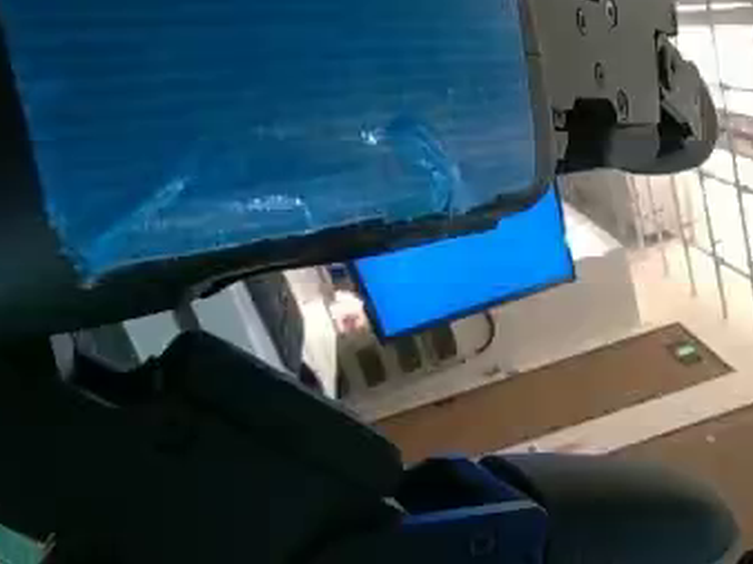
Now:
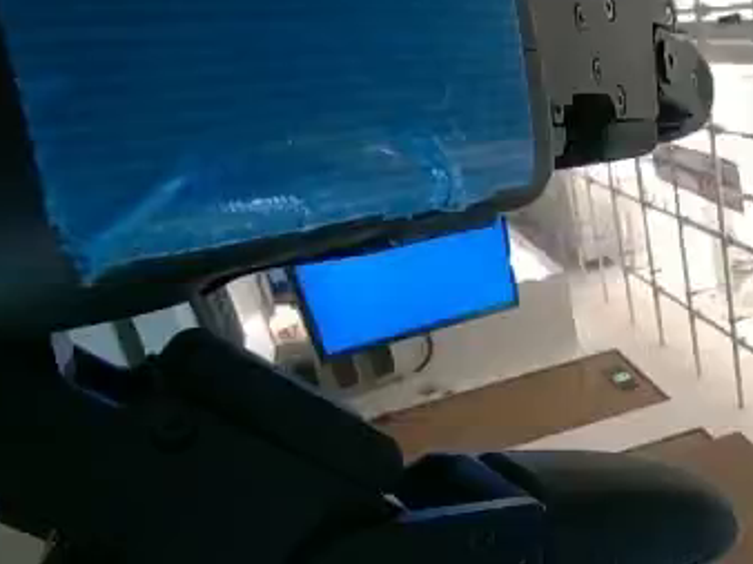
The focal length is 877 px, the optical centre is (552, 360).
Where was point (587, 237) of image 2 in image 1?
[644, 211]
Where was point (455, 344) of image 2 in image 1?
[516, 324]
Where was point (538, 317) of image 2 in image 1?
[597, 294]
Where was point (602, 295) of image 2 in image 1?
[662, 269]
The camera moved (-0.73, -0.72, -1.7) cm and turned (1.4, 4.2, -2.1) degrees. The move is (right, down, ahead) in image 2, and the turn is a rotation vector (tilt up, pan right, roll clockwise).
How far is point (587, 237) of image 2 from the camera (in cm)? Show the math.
In image 1: (644, 211)
Lens distortion: small
Without the rotation = (644, 211) rotated by (-1.4, -4.2, 2.1) degrees = (584, 236)
Parallax in x = 584 - 587 = -3 px, too small to triangulate
Depth by eye ≈ 521.1 cm
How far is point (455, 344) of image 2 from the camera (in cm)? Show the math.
In image 1: (516, 324)
Lens distortion: small
Without the rotation = (516, 324) rotated by (-1.4, -4.2, 2.1) degrees = (452, 343)
Parallax in x = 452 - 455 = -3 px, too small to triangulate
Depth by eye ≈ 467.6 cm
